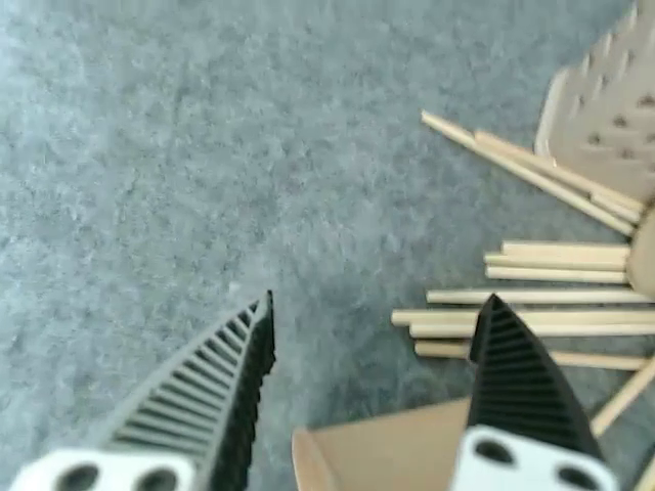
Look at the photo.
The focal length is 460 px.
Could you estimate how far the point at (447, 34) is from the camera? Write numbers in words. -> Twenty-three centimetres.
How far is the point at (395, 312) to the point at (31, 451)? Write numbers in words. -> Fifteen centimetres.
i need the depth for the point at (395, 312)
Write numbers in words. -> Nineteen centimetres.
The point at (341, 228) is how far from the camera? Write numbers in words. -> Twenty centimetres.
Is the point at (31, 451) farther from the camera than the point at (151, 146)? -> No.
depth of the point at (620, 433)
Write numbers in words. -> Nineteen centimetres.
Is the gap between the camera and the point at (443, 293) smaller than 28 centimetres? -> Yes.
